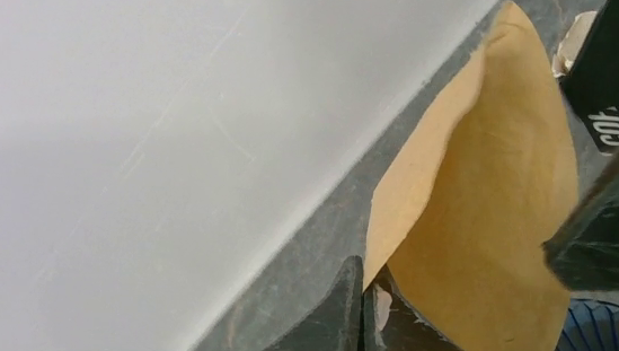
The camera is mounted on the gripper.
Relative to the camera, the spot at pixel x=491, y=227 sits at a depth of 13.1 centimeters.
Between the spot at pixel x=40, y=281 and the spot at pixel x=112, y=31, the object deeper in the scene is the spot at pixel x=40, y=281.
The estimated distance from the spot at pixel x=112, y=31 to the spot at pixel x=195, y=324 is 43.3 centimeters.
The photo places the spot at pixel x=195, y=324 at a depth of 75.6 centimeters.
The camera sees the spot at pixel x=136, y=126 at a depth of 59.7 centimeters.
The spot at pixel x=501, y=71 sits 12.6 centimeters from the camera.
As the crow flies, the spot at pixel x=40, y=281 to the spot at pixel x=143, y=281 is 12.1 centimeters.
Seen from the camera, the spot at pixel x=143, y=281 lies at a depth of 69.9 centimeters.
